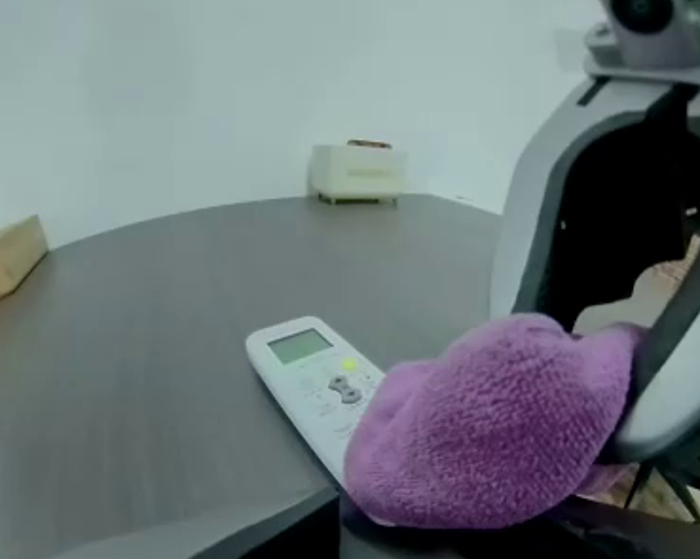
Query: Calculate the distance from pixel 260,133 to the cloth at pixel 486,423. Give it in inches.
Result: 30 in
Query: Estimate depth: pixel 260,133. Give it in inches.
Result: 27 in
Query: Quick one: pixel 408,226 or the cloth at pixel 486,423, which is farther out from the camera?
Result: pixel 408,226
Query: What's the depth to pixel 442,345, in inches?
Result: 7 in
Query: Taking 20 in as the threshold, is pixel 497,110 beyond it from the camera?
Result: yes
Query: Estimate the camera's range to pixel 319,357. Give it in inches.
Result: 6 in
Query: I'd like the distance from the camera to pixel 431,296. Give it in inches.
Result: 10 in
